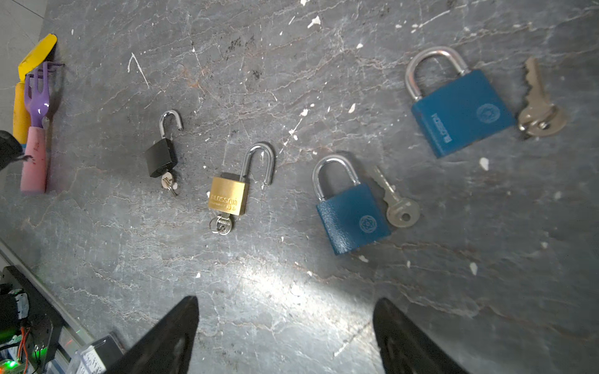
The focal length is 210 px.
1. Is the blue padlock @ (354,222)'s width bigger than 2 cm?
yes
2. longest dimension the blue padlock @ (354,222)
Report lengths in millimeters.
63
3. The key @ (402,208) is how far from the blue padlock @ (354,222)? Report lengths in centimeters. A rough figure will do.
3
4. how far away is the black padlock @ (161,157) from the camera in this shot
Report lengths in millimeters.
219
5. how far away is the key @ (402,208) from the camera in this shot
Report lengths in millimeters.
135
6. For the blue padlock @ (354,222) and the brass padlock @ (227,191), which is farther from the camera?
brass padlock
